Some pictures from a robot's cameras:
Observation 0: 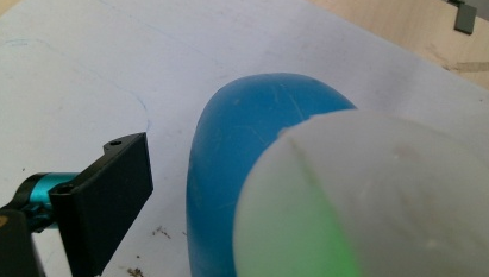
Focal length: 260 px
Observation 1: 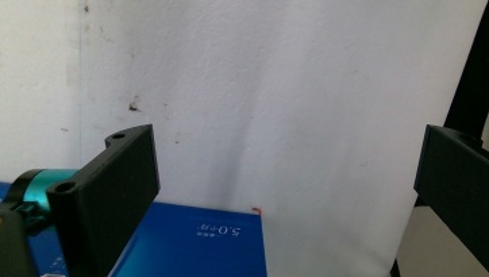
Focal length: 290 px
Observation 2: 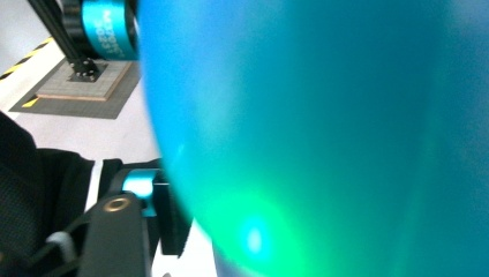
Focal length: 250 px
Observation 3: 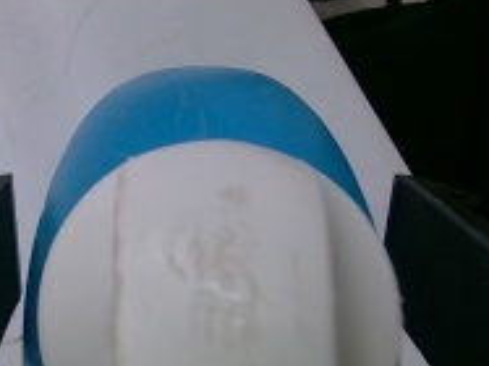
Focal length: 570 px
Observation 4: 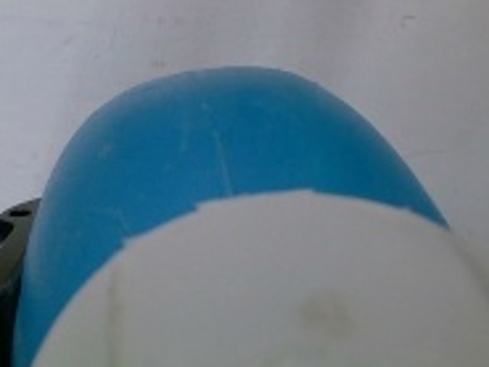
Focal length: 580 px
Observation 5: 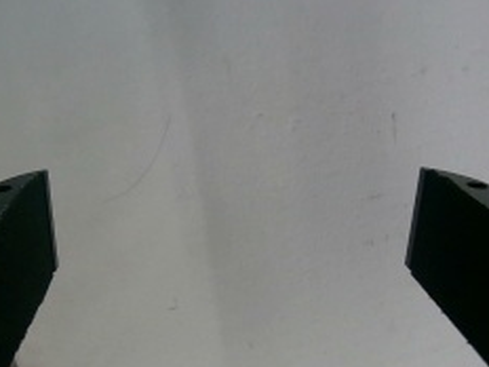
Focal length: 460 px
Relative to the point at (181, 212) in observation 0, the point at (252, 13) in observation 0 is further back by 7.2 centimeters.
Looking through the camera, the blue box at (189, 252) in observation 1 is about 20.6 centimeters away.
